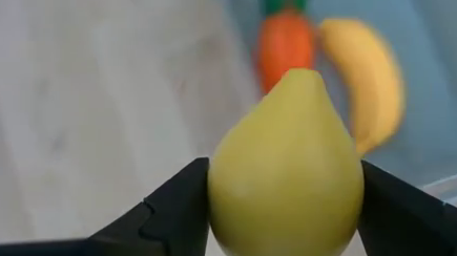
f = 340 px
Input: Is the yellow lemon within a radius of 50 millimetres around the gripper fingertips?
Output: yes
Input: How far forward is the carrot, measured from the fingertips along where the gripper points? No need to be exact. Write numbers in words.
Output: one hundred twenty-three millimetres
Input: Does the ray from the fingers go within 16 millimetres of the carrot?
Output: no
